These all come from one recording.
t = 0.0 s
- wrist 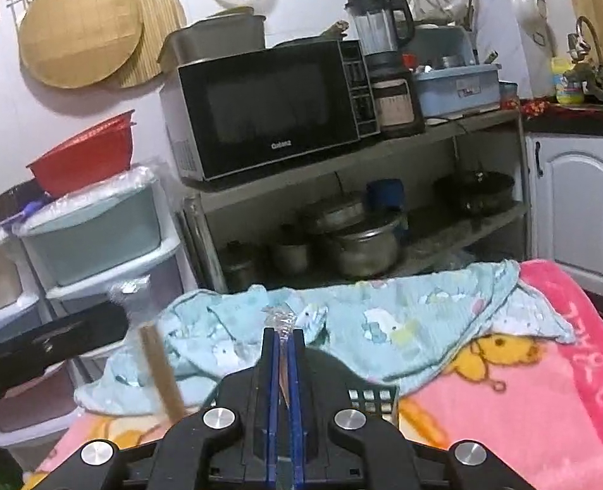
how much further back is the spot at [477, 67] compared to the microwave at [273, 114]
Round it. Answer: The spot at [477, 67] is 0.28 meters farther back.
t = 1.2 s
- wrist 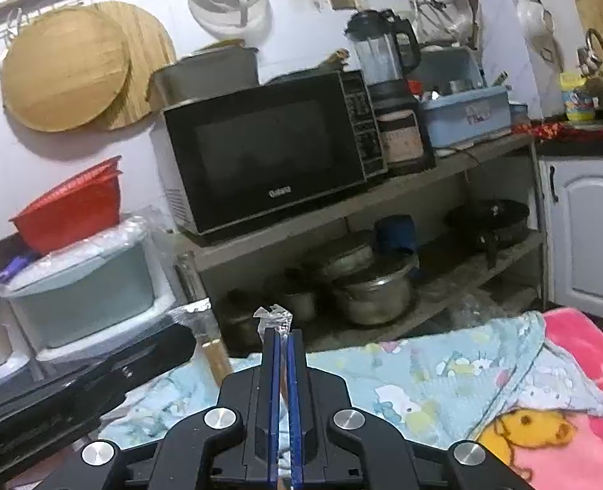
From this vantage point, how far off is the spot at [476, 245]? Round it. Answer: 1.22 meters from the camera.
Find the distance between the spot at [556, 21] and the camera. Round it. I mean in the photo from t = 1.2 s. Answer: 1.25 meters, roughly.
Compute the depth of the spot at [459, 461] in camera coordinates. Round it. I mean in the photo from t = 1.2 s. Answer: 0.07 meters, roughly.
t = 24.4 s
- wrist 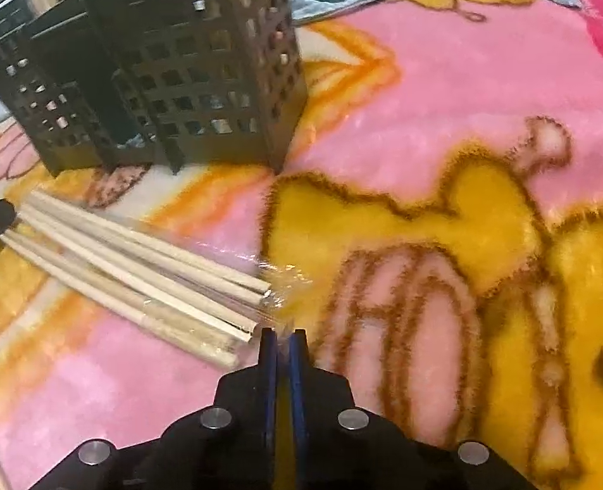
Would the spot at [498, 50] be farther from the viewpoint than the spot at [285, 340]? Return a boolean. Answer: True
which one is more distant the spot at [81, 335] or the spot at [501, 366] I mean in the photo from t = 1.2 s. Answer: The spot at [81, 335].
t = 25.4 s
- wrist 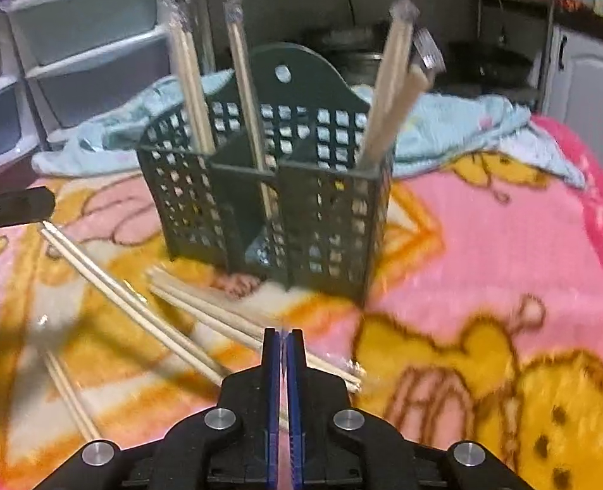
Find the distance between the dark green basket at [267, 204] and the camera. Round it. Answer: 0.26 meters or so.
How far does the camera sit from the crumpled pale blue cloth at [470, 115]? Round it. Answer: Depth: 0.49 meters.
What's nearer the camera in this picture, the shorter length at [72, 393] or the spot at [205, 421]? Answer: The spot at [205, 421] is the nearer one.
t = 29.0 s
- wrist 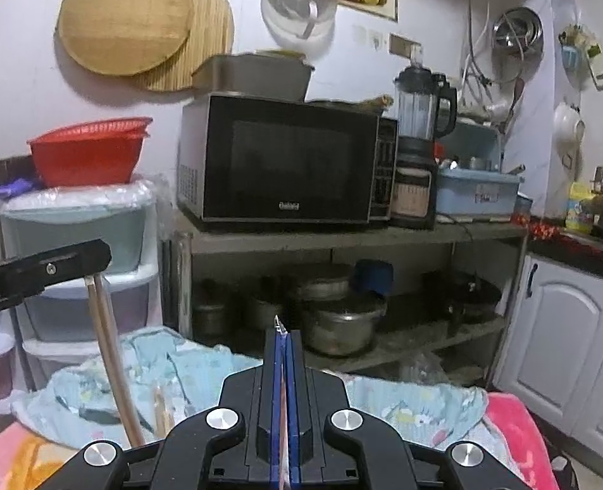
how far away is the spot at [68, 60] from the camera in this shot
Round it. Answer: 0.84 meters or so.
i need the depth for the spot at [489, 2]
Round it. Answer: 1.38 meters from the camera.
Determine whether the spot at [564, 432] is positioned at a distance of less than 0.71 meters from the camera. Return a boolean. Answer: False
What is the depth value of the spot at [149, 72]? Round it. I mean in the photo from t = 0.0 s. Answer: Roughly 0.99 meters.
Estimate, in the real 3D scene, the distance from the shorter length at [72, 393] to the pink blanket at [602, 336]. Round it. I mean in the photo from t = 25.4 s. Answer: 0.39 meters
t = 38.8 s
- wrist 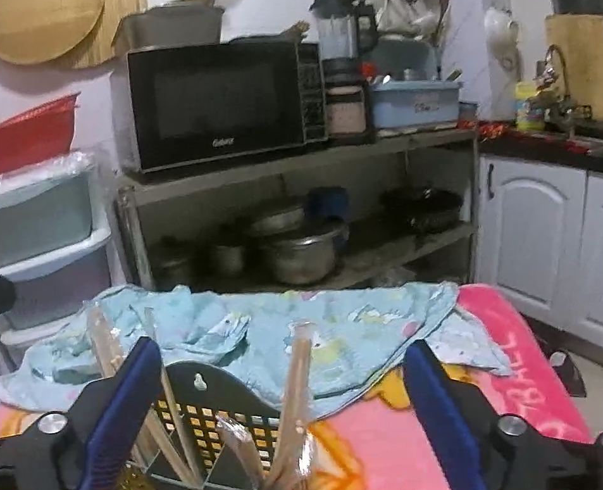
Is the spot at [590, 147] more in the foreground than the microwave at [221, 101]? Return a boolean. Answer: False
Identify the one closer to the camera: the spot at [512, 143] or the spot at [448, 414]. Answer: The spot at [448, 414], by the look of it.
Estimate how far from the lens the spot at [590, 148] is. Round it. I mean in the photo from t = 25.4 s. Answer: The spot at [590, 148] sits about 1.06 meters away.
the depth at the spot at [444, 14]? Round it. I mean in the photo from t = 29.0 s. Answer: Maybe 1.31 meters.
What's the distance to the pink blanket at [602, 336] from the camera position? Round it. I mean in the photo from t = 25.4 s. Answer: About 0.23 meters from the camera.
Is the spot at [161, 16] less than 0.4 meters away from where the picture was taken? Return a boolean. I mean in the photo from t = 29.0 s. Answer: False
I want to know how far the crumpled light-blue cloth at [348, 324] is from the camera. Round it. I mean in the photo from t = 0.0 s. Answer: 0.56 meters.
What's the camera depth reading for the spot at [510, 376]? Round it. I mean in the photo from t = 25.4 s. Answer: It's 0.22 meters away.
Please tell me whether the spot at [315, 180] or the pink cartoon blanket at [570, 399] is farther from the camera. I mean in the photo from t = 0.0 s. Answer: The spot at [315, 180], by depth.
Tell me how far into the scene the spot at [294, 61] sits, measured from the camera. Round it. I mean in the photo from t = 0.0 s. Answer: I'd say 0.81 meters.
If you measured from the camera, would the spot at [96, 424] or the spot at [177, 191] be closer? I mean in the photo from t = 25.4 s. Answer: Should be the spot at [96, 424].
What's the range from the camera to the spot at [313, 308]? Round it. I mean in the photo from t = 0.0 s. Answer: 0.59 meters from the camera.
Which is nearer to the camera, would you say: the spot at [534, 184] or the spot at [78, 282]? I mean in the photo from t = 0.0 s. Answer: the spot at [78, 282]
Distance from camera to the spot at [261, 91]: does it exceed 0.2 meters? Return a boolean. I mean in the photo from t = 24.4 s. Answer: False
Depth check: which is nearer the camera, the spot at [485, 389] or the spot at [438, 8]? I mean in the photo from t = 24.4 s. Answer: The nearer one is the spot at [485, 389].
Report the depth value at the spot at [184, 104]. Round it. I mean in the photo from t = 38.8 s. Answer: Its depth is about 0.74 meters.
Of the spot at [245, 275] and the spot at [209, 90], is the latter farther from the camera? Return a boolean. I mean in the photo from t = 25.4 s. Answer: True
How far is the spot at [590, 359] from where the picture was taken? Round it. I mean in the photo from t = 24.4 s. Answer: Somewhere near 0.10 meters.
